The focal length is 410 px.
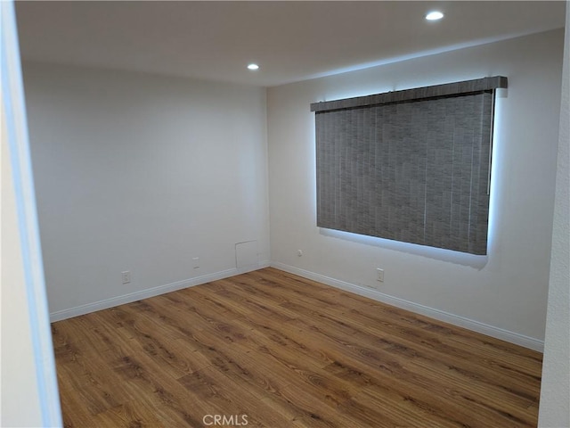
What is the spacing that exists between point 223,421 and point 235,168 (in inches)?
129

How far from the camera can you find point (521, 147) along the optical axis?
3.17 meters

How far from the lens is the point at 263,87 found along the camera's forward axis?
5.33 m

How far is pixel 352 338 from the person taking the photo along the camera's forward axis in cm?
353

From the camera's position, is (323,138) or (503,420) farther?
(323,138)

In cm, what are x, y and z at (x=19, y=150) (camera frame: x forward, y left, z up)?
(44, 29, 7)

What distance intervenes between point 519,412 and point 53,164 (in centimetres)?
420

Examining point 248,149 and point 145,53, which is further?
point 248,149

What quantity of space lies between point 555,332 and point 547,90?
2950mm

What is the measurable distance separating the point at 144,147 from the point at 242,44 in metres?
1.87

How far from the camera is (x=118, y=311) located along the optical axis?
4.20 metres

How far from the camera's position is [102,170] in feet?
13.6

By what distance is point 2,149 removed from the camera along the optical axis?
0.42 m

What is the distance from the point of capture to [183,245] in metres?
4.82

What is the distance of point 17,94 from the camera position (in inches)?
17.6

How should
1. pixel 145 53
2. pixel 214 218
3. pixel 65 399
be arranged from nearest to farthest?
pixel 65 399
pixel 145 53
pixel 214 218

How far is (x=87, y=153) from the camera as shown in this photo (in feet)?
13.2

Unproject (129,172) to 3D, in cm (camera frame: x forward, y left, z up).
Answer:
(432, 164, 44)

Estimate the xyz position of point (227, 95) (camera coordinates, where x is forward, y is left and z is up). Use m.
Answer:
(5.02, 0.71, 1.45)

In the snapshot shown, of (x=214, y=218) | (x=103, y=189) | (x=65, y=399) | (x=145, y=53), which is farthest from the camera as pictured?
(x=214, y=218)

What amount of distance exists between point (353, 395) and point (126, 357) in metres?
1.82

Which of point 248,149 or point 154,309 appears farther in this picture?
point 248,149

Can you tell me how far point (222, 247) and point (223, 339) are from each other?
69.6 inches
